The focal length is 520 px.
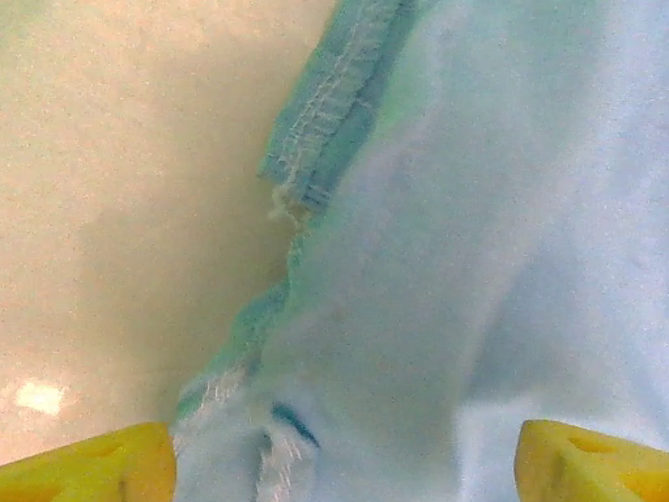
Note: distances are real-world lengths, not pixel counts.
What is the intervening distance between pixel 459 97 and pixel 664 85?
4.7cm

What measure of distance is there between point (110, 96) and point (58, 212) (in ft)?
0.079

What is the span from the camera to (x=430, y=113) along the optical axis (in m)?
0.100

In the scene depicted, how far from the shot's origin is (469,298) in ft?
0.362

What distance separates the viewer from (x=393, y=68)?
0.099 m

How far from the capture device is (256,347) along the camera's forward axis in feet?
0.359

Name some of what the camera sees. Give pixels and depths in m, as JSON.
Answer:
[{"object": "blue shirt", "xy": [505, 205], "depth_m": 0.107}]

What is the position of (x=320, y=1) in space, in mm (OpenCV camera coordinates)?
(-3, -46, 95)

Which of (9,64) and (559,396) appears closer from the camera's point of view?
(9,64)

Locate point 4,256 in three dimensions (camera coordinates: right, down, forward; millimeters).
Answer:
(-63, 1, 97)

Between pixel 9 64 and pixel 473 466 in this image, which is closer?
pixel 9 64

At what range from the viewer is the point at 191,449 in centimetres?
11.1

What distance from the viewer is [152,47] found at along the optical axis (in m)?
0.092

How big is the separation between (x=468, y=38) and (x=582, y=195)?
4.1 centimetres

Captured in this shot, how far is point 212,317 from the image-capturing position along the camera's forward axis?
10.8 centimetres

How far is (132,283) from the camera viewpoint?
10.3 cm
